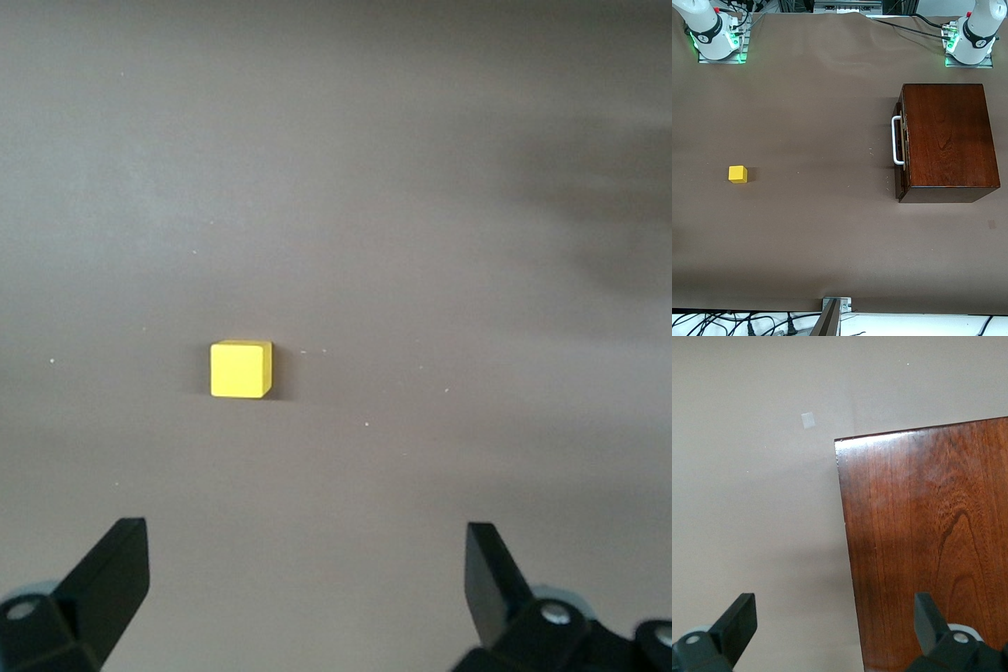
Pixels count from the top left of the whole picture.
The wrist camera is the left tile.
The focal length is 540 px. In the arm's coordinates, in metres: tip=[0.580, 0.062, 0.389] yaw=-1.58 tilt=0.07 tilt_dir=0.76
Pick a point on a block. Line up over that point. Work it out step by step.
Block: at (240, 367)
Where the gripper would land: (353, 371)
Offset right in the picture ≈ -0.103 m
Offset up in the picture ≈ 0.013 m
Picture right, in the arm's axes = (cos(yaw), sin(yaw)) = (cos(-1.58), sin(-1.58)) = (-0.009, -1.000)
Picture up, in the arm's axes = (-sin(yaw), cos(yaw)) = (1.000, -0.009)
Move = offset right · picture right + offset up · picture up = -0.103 · (-0.009, -1.000) + 0.013 · (1.000, -0.009) = (0.014, 0.103) m
Goal = tip + move = (0.580, 0.062) + (0.014, 0.103) = (0.594, 0.165) m
Distance to move = √(0.014² + 0.103²) = 0.104 m
Lined up before moving (within 0.02 m)? 0.104 ≥ 0.02, so no
